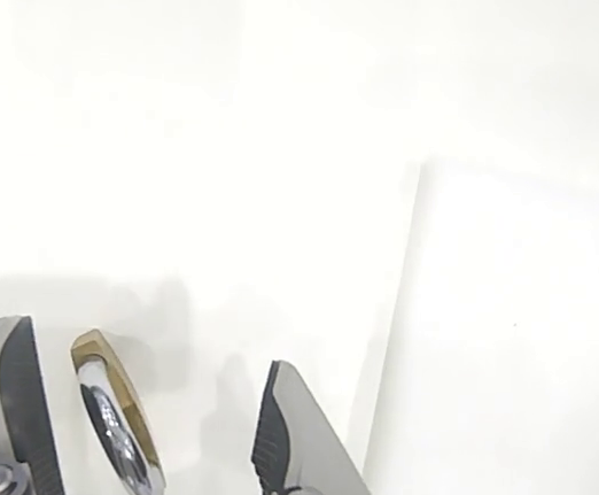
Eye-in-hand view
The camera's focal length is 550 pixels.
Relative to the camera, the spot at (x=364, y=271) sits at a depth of 0.191 m.
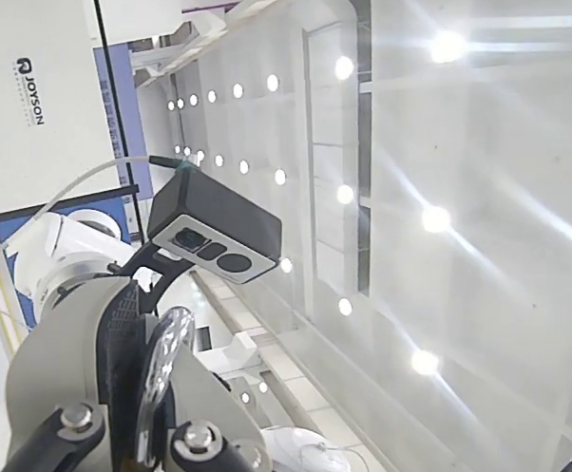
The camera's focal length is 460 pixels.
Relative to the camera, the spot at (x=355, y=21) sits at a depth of 7.361 m.
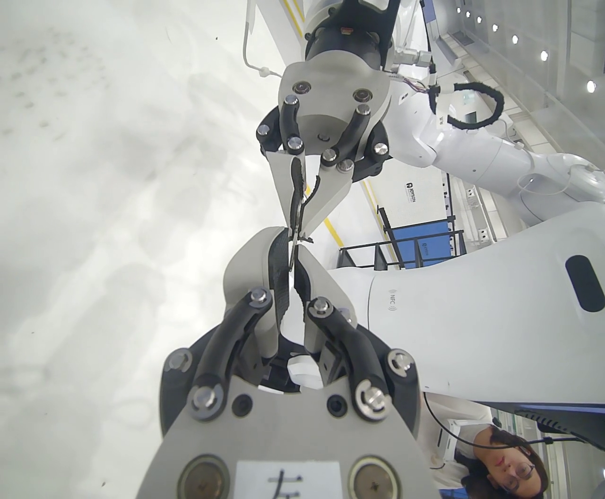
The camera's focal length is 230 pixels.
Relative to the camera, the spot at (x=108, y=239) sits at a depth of 0.205 m.
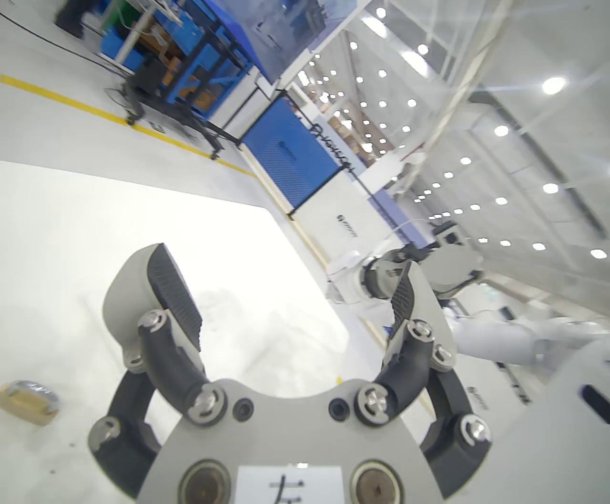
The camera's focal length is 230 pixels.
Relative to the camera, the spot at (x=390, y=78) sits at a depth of 4.841 m.
